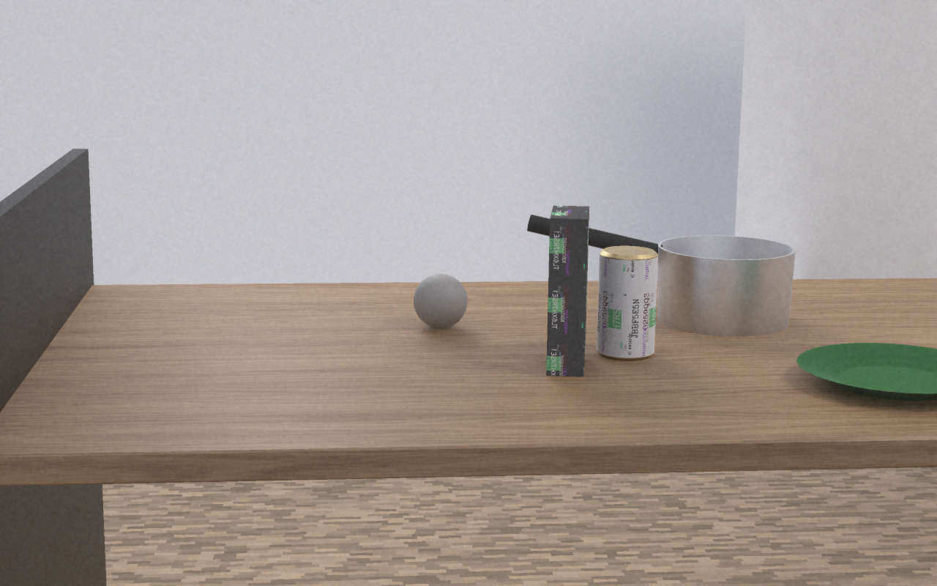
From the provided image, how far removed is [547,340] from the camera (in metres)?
1.62

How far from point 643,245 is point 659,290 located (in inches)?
2.39

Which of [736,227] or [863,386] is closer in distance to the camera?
[863,386]

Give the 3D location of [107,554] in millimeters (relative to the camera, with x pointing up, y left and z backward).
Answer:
(-602, 833, -3454)

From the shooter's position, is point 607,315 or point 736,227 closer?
point 607,315

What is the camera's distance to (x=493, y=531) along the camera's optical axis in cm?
362.2

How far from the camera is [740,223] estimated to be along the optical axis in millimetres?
6958

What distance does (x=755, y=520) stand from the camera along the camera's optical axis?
371.5 cm

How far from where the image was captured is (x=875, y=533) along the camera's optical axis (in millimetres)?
3637

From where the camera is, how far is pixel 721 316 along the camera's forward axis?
1813 mm

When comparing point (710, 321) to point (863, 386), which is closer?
point (863, 386)

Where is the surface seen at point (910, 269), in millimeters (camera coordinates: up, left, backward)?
(92, -1711, -5803)

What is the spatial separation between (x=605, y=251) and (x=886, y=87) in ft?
14.76

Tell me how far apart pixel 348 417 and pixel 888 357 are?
0.63 m

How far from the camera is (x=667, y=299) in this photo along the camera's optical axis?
1855 mm

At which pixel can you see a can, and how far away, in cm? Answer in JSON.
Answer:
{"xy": [626, 302], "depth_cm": 167.8}

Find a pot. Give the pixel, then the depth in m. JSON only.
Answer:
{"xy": [714, 282], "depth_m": 1.806}

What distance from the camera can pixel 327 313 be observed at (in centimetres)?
191.1

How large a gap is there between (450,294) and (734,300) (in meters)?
0.34
